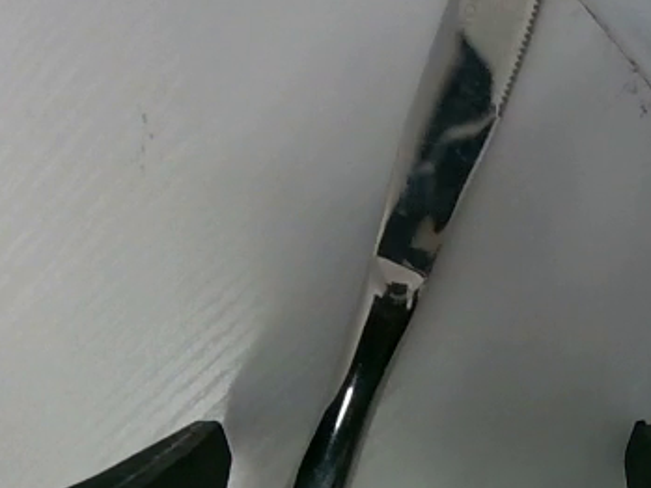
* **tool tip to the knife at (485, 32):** 7.9 centimeters.
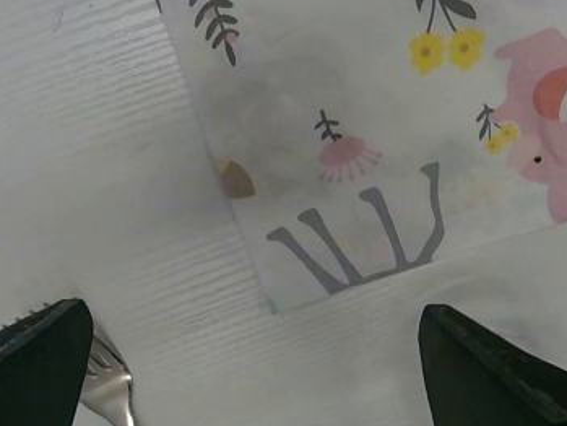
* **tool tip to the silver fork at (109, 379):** 14.1 centimeters.
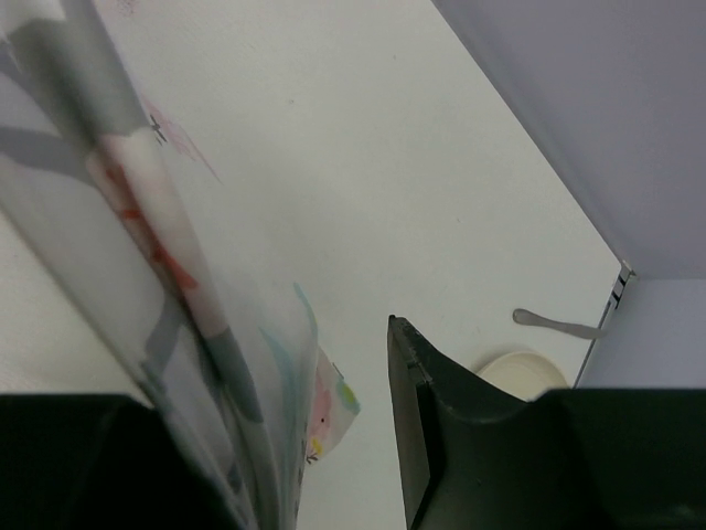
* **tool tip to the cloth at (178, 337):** 19.5 centimeters.
